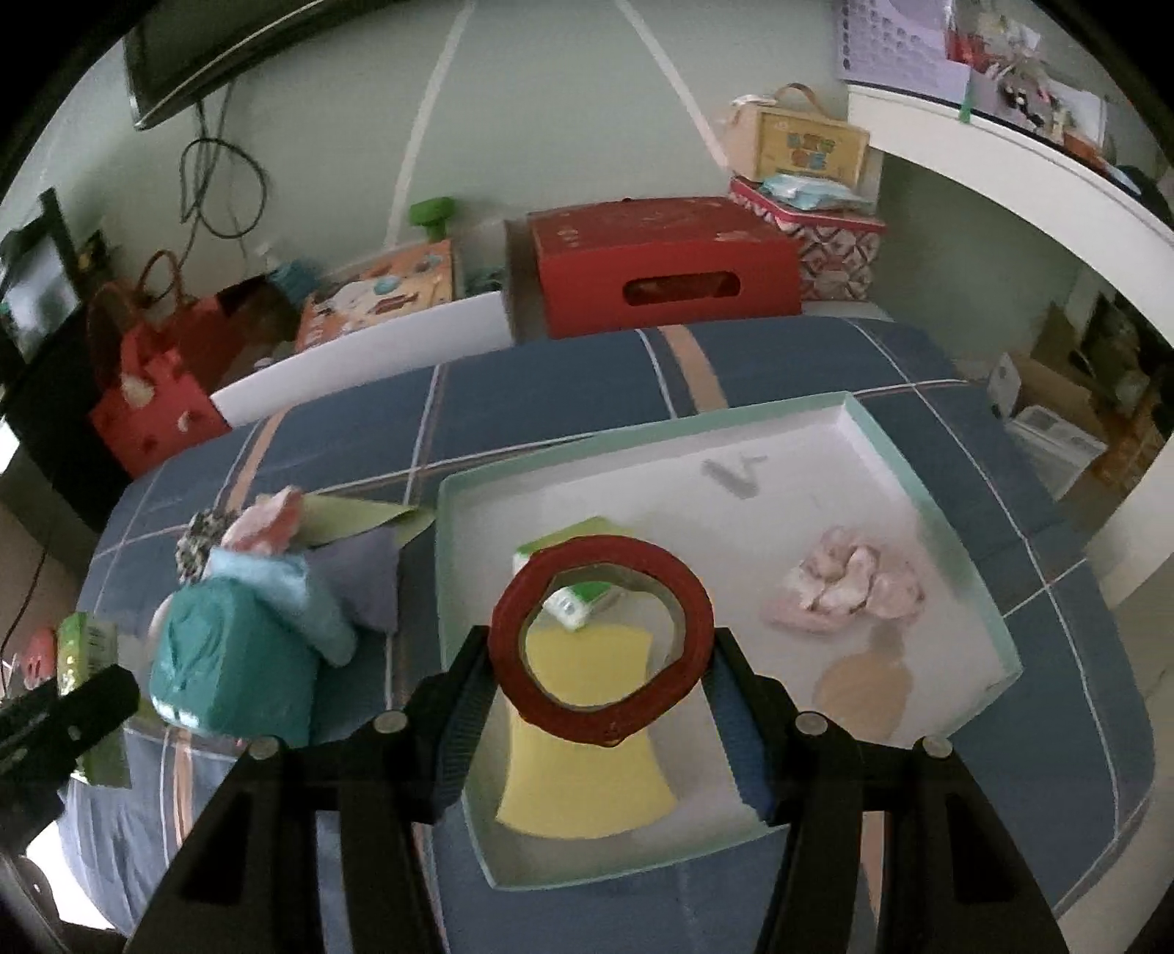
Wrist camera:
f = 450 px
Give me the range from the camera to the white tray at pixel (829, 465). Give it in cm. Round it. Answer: About 28 cm
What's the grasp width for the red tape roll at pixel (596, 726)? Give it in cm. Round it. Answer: About 6 cm
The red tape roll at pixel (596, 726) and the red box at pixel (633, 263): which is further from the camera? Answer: The red box
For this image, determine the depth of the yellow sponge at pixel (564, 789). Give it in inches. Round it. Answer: About 6 in
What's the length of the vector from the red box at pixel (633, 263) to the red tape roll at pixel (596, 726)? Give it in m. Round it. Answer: About 0.50 m
